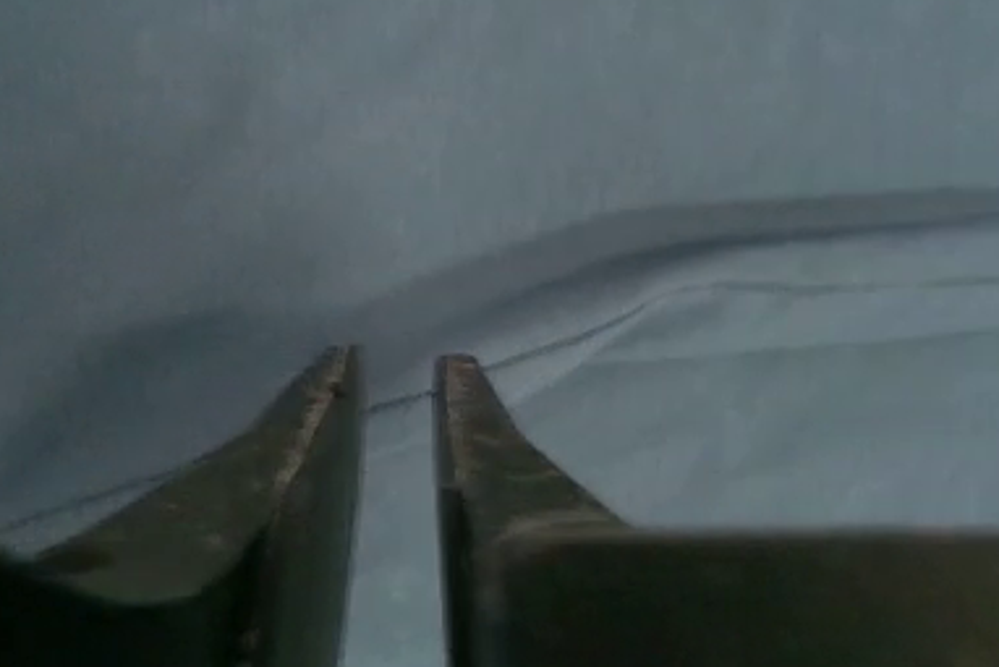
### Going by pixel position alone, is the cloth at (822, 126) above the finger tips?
yes

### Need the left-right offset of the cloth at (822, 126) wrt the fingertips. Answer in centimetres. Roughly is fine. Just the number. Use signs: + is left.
-8

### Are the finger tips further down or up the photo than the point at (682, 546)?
up

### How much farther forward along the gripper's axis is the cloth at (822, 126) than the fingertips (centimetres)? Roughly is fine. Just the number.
7

